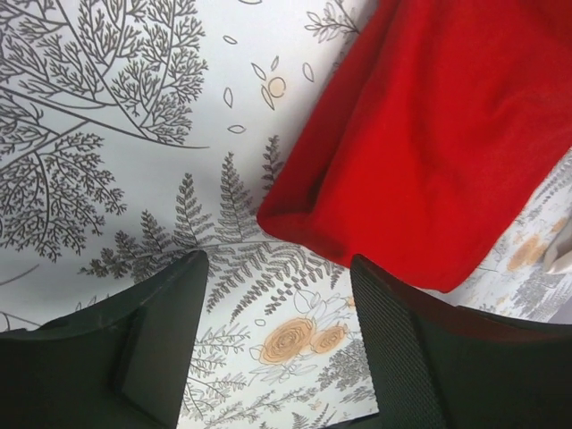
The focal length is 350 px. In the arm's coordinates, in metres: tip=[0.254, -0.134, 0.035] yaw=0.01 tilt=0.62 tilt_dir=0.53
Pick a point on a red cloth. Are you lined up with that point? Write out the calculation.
Red cloth: pixel (440, 124)
Going straight down, the gripper lands at: (254, 237)
Error right in the image ≈ 0.089 m
Error up in the image ≈ 0.044 m
Image right, in the arm's axes = (cos(yaw), sin(yaw)) = (cos(0.01), sin(0.01)) = (1.000, 0.010)
Image up, in the arm's axes = (-sin(yaw), cos(yaw)) = (-0.010, 1.000)
Move = error right × image right + error up × image up = 0.089 × (1.000, 0.010) + 0.044 × (-0.010, 1.000) = (0.089, 0.045) m
Goal = tip + move = (0.254, -0.134) + (0.089, 0.045) = (0.343, -0.089) m
Length of the move = √(0.089² + 0.045²) = 0.100 m
Lined up (within 0.02 m)? 0.100 ≥ 0.02, so no
